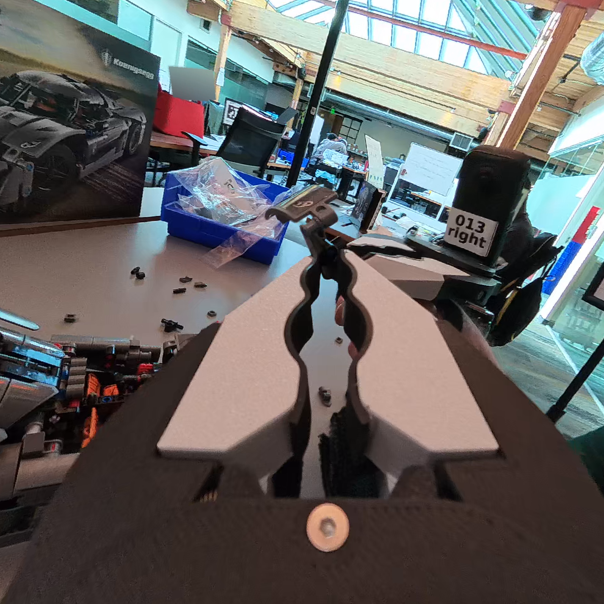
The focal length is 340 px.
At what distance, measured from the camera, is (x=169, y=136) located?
2.468 meters

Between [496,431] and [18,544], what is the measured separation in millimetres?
242

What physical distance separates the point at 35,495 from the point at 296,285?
0.568ft

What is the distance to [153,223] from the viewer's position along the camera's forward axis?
643mm

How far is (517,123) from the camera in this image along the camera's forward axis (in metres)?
3.275

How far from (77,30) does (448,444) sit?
0.602 m

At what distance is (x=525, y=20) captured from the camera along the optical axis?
3936 mm

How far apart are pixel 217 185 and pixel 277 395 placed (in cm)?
62.7

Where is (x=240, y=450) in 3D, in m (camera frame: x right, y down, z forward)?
(-0.011, 0.028, 0.066)

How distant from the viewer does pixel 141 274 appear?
45.5 cm

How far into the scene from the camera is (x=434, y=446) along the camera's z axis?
0.062 meters

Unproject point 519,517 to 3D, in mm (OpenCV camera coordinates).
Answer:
(35, 34, 52)

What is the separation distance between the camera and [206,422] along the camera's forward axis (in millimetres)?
71

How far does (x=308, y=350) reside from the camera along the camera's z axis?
0.421 meters

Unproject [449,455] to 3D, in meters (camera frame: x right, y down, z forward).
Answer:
(0.027, 0.028, 0.061)

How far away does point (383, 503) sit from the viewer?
52mm

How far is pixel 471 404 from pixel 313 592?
0.045m
